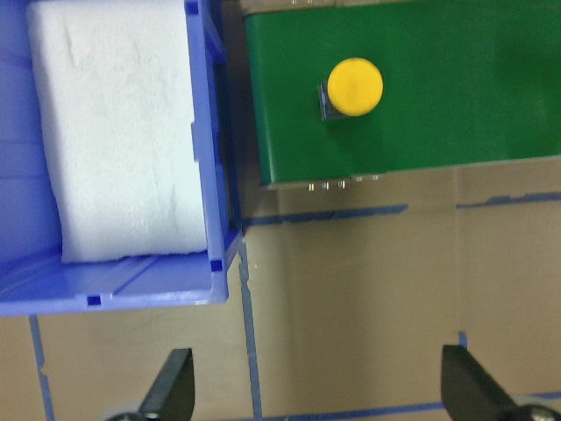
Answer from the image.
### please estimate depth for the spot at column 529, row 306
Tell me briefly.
Close to 18 in.

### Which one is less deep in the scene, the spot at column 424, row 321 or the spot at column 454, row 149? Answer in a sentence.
The spot at column 454, row 149 is closer.

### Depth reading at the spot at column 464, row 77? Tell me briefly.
Approximately 14 in.

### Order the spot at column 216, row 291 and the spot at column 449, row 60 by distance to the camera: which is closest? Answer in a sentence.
It looks like the spot at column 216, row 291 is nearer.

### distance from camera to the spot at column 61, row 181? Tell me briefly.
16 in from the camera.

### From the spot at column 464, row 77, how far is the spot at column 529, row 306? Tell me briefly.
Estimated: 11 in.

